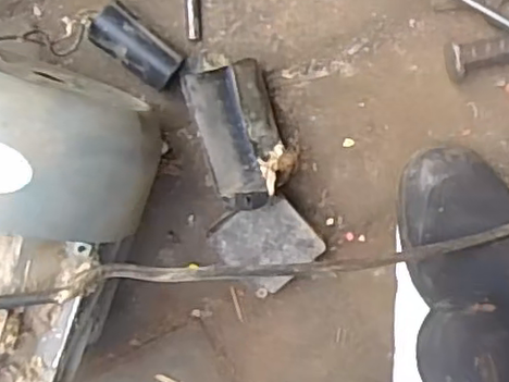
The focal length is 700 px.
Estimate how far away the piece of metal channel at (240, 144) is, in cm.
47.6
